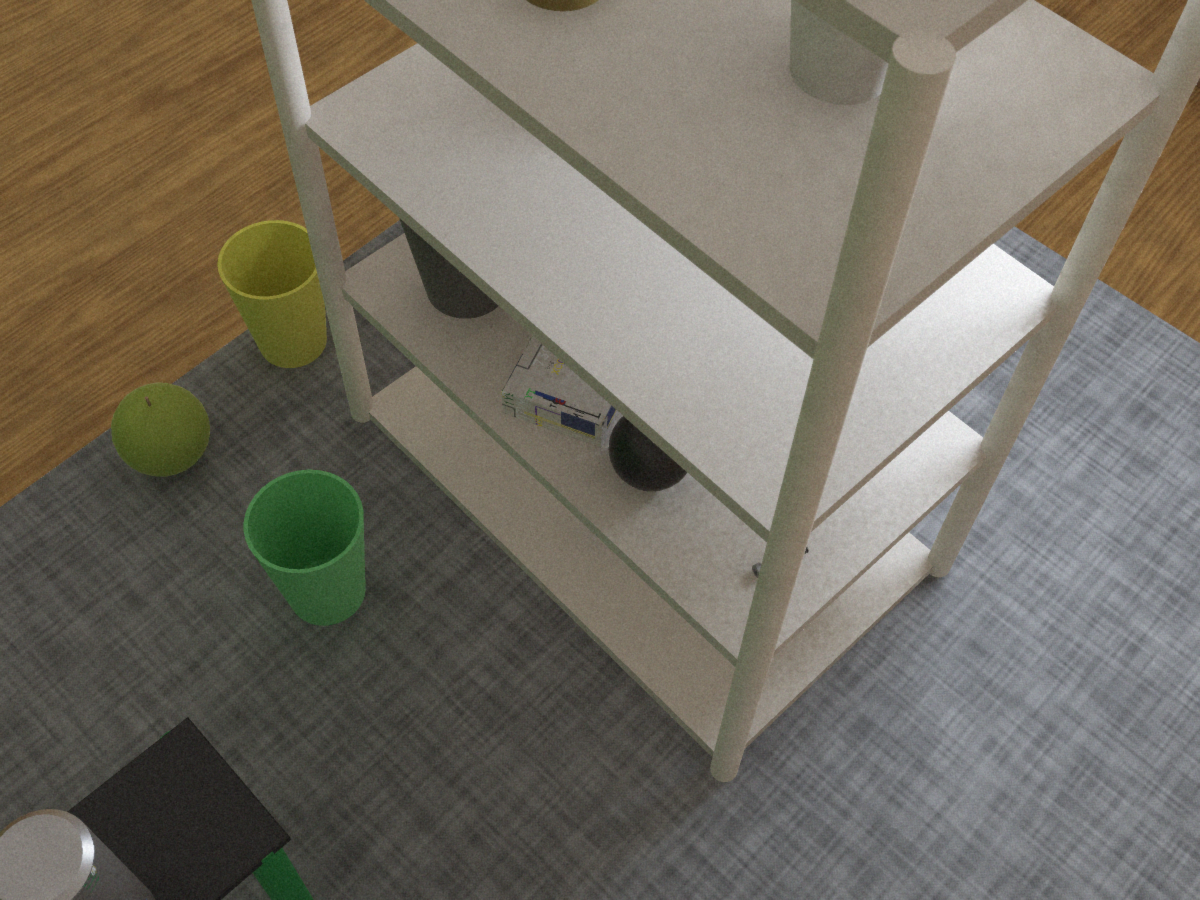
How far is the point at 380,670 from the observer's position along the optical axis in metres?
1.02

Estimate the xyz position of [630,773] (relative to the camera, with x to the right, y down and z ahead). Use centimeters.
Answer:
(2.2, 23.4, 98.2)

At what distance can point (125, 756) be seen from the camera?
3.221 ft

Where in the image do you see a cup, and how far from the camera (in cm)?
(273, 272), 115.5 cm

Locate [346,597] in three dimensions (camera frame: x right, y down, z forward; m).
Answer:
(-0.188, 0.109, 1.009)

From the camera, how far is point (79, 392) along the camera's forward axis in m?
1.88

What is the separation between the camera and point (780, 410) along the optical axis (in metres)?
0.75

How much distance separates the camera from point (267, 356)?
1162 millimetres

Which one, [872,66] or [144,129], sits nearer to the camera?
[872,66]

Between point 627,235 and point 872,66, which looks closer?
point 872,66

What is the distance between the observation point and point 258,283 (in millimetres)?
1154

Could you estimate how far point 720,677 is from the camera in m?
1.01

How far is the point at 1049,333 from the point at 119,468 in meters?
0.73

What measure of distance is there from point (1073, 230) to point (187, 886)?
1713 mm

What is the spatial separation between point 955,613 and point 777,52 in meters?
0.54

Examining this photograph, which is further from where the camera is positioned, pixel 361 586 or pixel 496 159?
pixel 361 586

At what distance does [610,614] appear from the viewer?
1037 millimetres

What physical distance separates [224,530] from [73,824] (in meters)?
0.43
